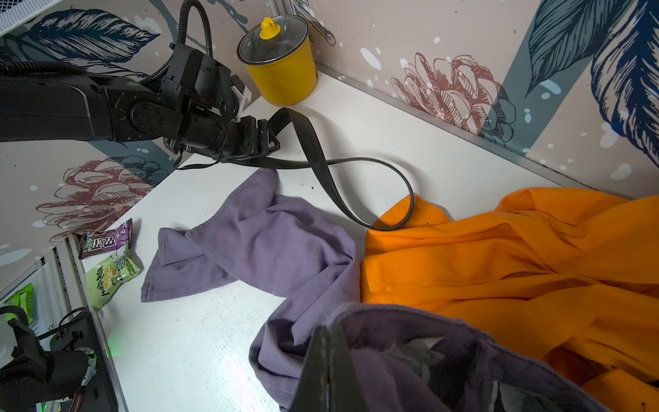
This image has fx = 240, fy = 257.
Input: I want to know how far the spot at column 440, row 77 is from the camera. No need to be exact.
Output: about 462 mm
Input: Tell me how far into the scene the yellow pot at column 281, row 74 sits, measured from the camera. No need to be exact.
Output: about 524 mm
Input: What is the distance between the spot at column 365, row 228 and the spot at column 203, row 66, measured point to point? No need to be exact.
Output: about 336 mm
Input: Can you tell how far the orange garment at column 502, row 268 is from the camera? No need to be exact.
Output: about 309 mm
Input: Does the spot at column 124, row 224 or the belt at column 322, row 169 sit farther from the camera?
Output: the spot at column 124, row 224
